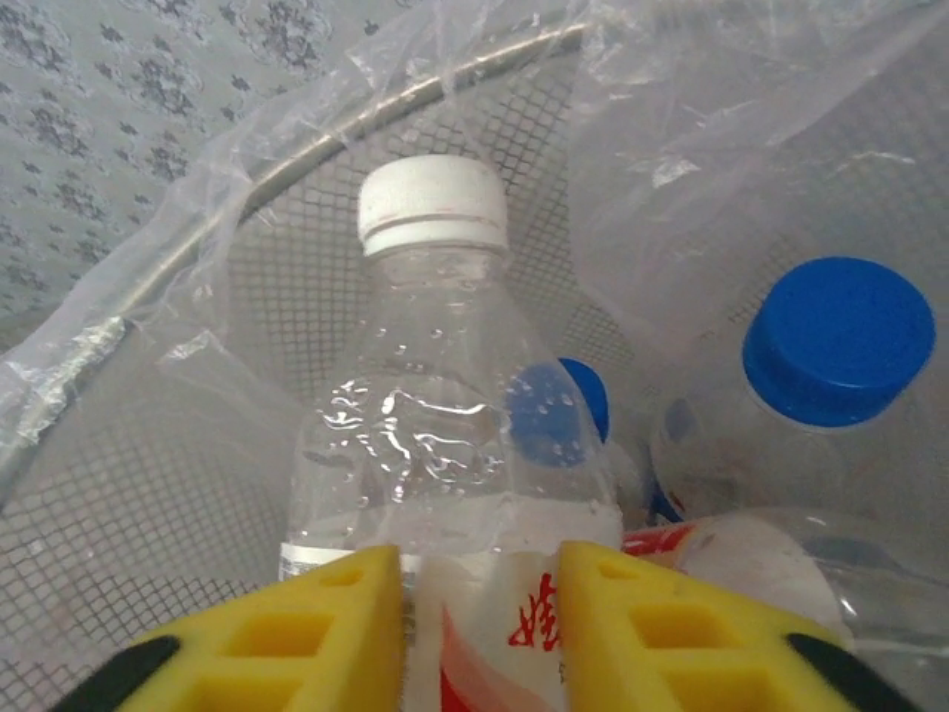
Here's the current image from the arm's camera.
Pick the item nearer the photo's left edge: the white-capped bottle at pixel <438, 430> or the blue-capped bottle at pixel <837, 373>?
the white-capped bottle
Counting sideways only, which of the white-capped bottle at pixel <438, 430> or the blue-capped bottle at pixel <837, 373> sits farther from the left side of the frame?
the blue-capped bottle
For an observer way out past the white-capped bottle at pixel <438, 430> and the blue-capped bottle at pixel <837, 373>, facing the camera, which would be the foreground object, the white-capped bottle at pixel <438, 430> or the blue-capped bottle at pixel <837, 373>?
the blue-capped bottle
